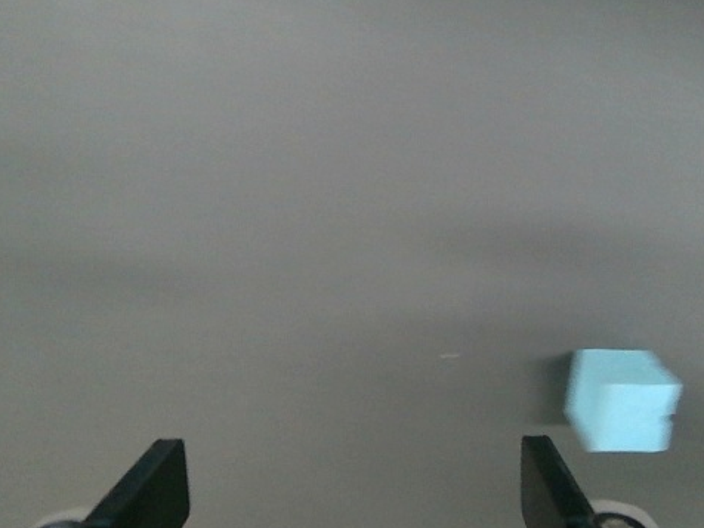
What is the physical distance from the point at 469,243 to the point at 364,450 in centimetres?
21.2

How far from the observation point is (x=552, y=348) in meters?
0.483

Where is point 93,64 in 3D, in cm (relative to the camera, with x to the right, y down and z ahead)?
(-18.9, -14.7, 43.1)

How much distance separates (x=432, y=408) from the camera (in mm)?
505

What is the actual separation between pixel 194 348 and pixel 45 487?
0.677ft

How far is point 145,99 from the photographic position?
0.437m

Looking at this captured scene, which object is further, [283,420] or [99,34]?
[283,420]

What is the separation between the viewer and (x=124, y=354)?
1.646ft

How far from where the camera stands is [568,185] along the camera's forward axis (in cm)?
44.0

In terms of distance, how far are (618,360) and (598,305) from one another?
0.159 ft

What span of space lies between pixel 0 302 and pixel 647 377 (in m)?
0.527

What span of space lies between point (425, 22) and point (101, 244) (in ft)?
1.004

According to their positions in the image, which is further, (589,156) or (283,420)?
(283,420)

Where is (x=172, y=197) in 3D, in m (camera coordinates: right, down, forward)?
(-0.140, -0.052, 0.458)

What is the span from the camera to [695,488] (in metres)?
0.519

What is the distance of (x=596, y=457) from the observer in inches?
20.22

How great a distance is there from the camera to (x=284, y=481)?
1.750 ft

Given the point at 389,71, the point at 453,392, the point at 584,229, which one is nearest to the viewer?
the point at 389,71

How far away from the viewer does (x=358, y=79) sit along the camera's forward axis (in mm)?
424

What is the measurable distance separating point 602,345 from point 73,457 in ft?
1.583

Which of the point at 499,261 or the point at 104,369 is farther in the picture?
the point at 104,369

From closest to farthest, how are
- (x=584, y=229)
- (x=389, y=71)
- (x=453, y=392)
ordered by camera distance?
(x=389, y=71)
(x=584, y=229)
(x=453, y=392)

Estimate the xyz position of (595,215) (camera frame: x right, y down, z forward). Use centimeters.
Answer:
(19.5, -3.9, 44.6)
